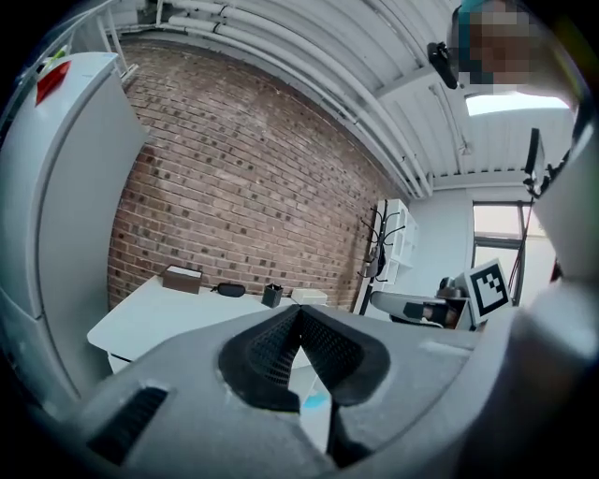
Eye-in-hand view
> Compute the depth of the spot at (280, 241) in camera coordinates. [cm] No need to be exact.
101 centimetres
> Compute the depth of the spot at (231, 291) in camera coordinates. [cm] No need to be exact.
75 centimetres
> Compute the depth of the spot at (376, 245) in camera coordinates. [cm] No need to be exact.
117 centimetres
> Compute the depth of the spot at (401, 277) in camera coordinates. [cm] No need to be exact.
197 centimetres
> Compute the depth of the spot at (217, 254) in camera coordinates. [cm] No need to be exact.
79 centimetres
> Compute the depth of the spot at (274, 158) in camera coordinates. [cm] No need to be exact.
94 centimetres
